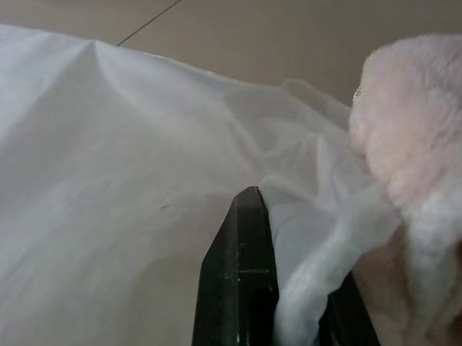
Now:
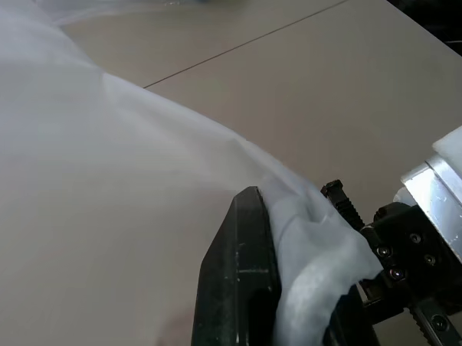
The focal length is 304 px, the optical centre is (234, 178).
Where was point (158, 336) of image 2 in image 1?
hidden
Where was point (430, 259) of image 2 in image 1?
moved
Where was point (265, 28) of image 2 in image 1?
out of view
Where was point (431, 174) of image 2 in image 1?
out of view
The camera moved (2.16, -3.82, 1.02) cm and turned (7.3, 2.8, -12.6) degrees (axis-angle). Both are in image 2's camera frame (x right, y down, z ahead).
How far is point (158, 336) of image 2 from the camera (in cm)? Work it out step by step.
Match in image 1: hidden, so can't triangulate
Depth by eye ≈ 16.1 cm
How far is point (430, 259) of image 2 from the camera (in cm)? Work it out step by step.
Match in image 1: it moved, so can't triangulate
Depth by eye ≈ 10.3 cm
